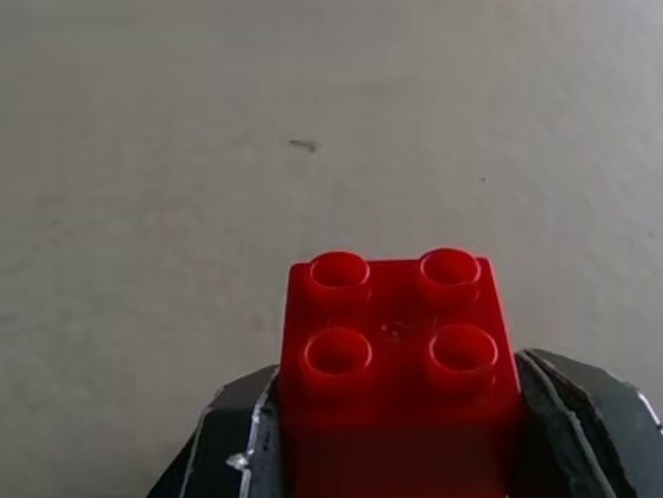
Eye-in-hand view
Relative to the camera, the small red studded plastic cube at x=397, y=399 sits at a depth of 80 millimetres.
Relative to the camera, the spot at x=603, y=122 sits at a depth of 212 millimetres.
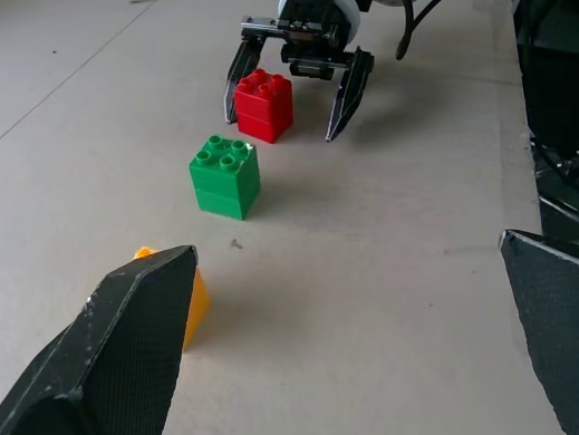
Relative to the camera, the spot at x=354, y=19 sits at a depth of 334 millimetres.
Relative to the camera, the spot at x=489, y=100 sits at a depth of 349 millimetres.
